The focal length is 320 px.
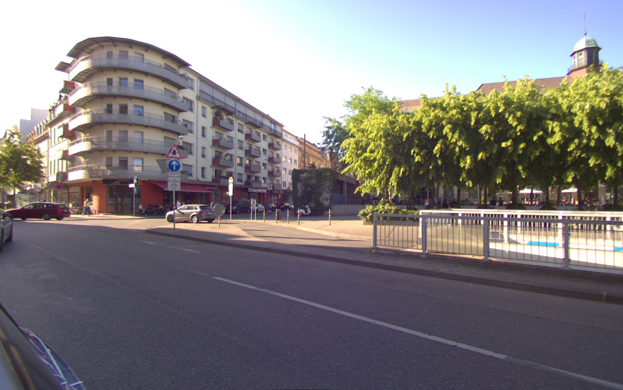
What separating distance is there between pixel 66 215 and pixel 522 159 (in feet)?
105

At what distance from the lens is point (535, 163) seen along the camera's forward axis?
1641 cm

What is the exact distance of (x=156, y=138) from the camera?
36953 mm

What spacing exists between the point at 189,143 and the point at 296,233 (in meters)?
32.3

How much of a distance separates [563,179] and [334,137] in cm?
2060

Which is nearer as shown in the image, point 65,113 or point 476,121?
point 476,121

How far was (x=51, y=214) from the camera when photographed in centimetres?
2569

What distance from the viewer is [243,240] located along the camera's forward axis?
12.0 metres

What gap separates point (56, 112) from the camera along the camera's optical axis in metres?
48.3

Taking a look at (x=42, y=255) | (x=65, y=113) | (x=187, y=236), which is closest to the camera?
(x=42, y=255)

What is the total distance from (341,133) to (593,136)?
26.0 metres

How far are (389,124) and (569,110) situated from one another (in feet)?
27.3

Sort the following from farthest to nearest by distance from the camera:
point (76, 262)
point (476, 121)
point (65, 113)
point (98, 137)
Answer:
point (65, 113), point (98, 137), point (476, 121), point (76, 262)

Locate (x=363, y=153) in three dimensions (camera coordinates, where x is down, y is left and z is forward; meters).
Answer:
(-2.40, -3.47, 19.70)

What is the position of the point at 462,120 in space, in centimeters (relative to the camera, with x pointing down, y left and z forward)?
(-391, -859, 1785)

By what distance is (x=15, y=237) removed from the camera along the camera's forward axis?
1254 cm

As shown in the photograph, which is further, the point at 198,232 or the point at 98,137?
the point at 98,137

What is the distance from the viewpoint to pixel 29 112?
71708mm

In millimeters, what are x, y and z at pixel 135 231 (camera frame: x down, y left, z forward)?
(1854, 8741, 16491)

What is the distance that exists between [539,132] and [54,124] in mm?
59894

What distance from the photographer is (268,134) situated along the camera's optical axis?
219ft

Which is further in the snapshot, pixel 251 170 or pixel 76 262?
pixel 251 170

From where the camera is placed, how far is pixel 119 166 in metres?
33.6
